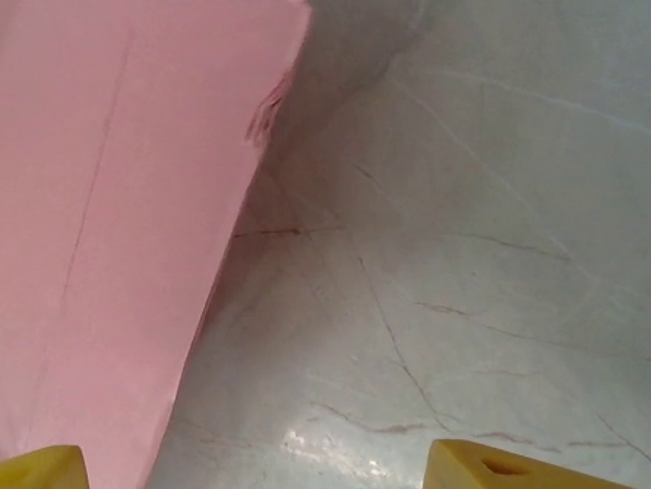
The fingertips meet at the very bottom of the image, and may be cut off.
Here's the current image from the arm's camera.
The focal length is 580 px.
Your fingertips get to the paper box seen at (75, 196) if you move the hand 0.042 metres left, 0.026 metres up and 0.060 metres forward.
